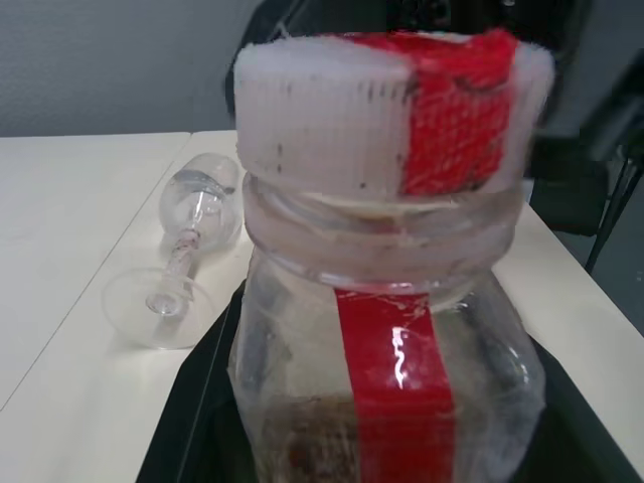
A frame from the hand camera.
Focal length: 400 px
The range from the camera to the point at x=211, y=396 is 0.062 m.
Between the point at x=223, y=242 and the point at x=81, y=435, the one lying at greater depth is the point at x=223, y=242.
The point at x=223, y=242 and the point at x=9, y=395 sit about 0.185 m from each other.
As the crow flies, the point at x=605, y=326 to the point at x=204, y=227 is 0.322 m.
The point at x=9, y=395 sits 0.246 m from the camera.
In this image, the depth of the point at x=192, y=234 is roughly 0.344 m.
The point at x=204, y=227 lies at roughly 0.352 m from the camera.
